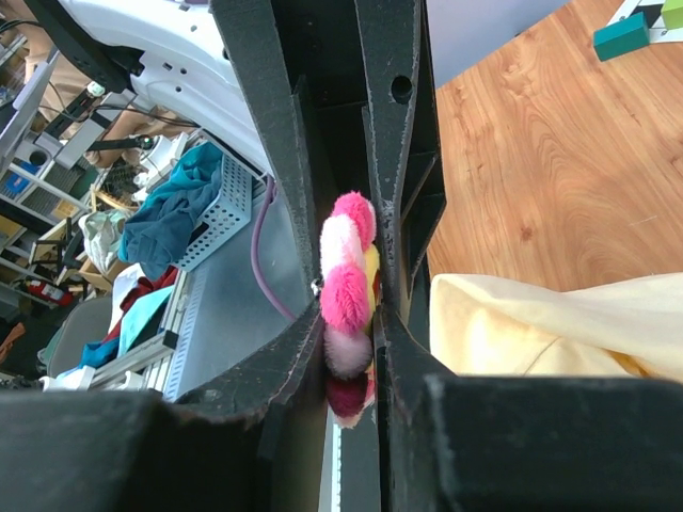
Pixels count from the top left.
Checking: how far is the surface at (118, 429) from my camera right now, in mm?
Around 33 mm.
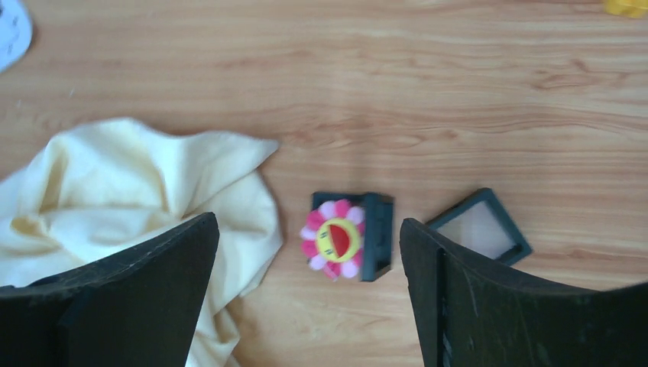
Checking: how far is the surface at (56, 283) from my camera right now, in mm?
Around 78 mm.
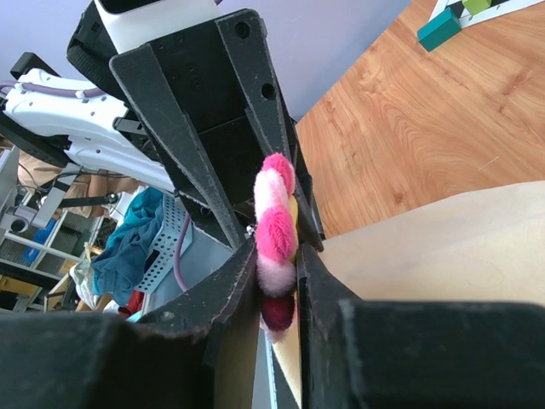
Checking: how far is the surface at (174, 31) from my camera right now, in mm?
Around 178 mm.
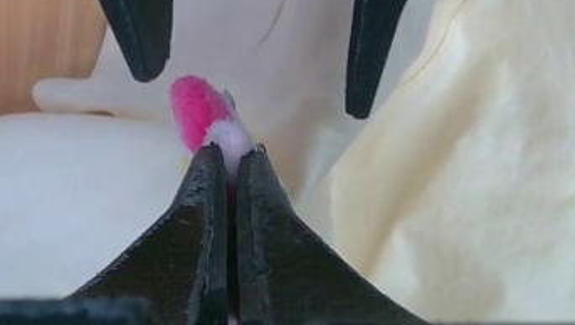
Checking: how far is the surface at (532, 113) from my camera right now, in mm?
Around 323 mm.
